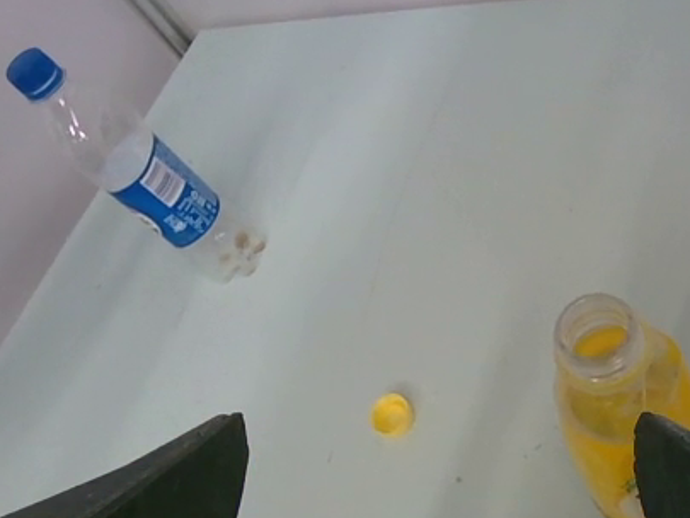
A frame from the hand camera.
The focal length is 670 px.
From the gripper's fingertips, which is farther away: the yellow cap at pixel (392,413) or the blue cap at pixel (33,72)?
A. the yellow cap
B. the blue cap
B

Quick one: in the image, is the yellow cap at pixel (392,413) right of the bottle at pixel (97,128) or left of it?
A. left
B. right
B

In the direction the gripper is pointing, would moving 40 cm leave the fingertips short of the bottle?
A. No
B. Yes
A

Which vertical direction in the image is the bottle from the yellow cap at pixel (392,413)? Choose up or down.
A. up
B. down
A

